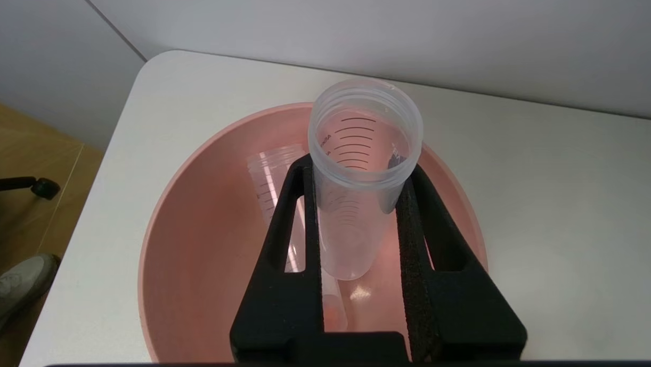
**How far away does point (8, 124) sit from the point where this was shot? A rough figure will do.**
Roughly 46 in.

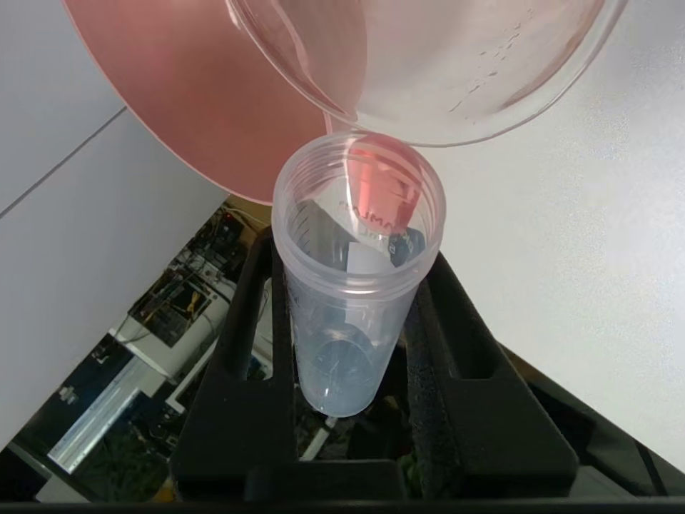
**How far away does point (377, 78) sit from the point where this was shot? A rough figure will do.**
Roughly 10 in.

